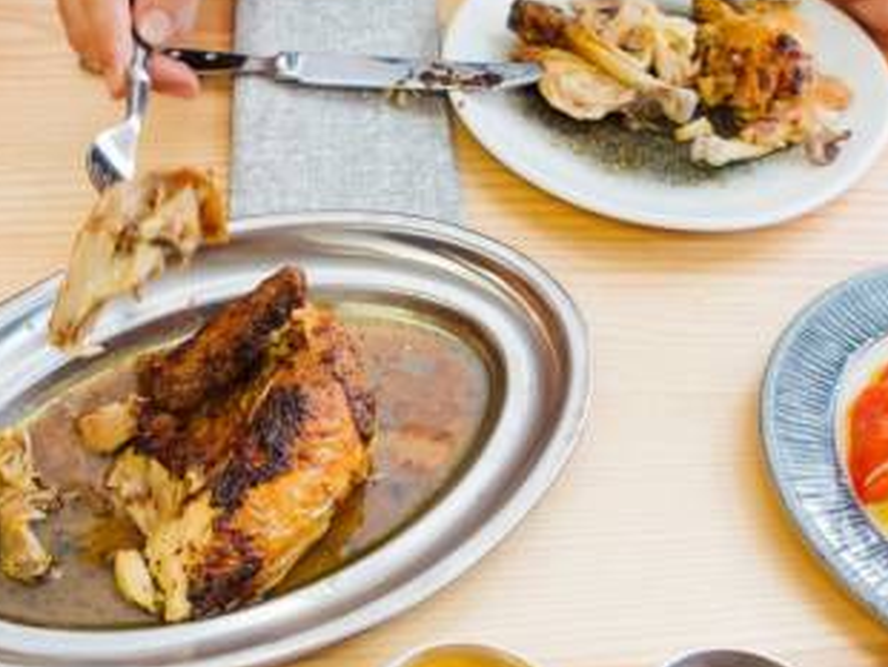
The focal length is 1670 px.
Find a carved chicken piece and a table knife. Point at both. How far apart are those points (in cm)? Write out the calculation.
Carved chicken piece: pixel (242, 450), depth ≈ 72.1 cm
Table knife: pixel (362, 70), depth ≈ 92.7 cm
Gap across the image ≈ 20.5 cm
Depth gap = 92.7 − 72.1 = 20.6 cm
Total distance = √(gap across the image² + depth gap²) = √(20.5² + 20.6²) = 29.1 cm
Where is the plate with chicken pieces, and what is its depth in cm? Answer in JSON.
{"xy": [207, 445], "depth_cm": 73.6}
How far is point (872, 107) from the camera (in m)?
0.914
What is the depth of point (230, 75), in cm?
94.7
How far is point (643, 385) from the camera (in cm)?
80.3
